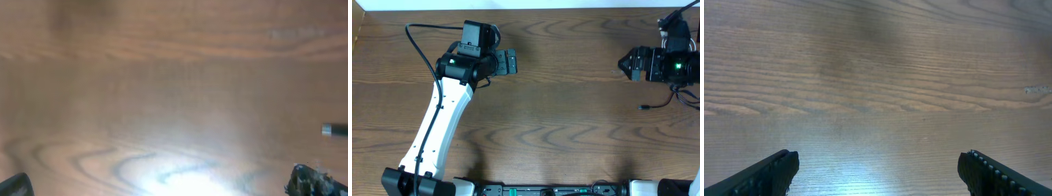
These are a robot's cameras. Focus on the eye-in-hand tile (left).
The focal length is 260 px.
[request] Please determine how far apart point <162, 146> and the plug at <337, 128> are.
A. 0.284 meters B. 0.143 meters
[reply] A.
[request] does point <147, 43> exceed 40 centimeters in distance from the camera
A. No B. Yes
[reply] B.
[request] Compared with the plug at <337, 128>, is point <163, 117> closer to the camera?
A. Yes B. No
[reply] B.
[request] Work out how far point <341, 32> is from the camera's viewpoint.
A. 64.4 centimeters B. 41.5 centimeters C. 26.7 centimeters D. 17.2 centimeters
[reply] B.
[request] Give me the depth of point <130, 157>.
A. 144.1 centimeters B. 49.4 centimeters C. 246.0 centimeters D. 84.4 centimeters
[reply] B.
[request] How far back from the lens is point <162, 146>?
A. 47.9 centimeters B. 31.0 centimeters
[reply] A.
